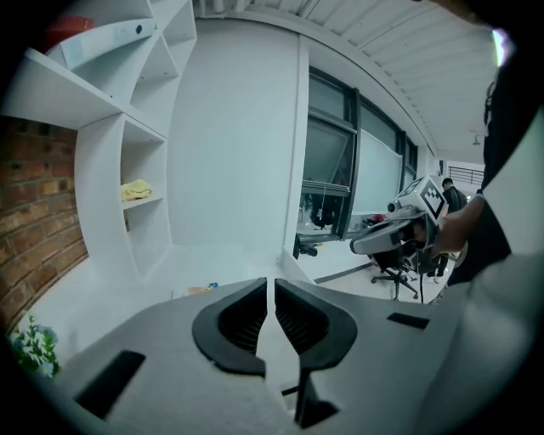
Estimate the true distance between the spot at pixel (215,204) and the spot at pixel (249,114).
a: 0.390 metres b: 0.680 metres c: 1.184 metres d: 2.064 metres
b

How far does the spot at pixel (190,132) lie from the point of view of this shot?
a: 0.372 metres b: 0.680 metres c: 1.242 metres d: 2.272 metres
b

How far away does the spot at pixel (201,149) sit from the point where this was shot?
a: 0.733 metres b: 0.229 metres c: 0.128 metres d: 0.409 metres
a

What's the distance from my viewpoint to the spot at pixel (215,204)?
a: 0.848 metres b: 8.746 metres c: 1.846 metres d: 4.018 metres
a

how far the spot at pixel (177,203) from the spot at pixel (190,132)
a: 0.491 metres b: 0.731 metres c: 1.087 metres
a

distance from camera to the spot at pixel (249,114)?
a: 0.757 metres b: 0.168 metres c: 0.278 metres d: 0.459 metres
a

